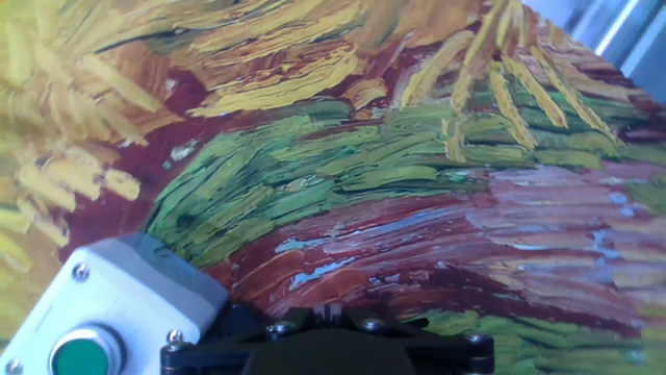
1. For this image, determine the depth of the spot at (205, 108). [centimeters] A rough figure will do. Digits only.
29
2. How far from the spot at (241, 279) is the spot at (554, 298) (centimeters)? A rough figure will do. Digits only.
19
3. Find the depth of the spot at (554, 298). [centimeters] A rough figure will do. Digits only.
29
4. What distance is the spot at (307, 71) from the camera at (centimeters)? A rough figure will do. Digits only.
29
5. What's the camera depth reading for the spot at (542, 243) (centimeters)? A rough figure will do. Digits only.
29
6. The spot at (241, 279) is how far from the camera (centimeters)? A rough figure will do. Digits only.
29
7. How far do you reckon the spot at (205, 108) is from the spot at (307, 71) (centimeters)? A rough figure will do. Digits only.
7
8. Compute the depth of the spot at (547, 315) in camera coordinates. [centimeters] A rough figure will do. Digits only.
29
